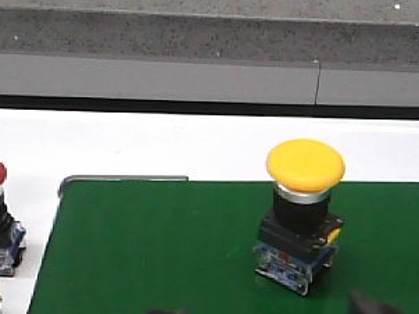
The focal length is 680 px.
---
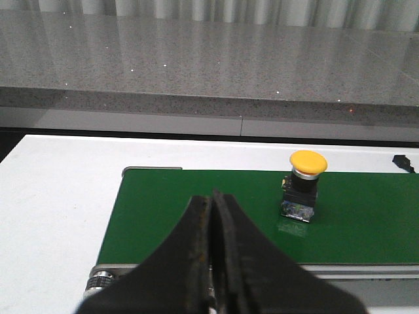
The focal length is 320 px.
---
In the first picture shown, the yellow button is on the right.
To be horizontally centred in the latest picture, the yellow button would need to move left.
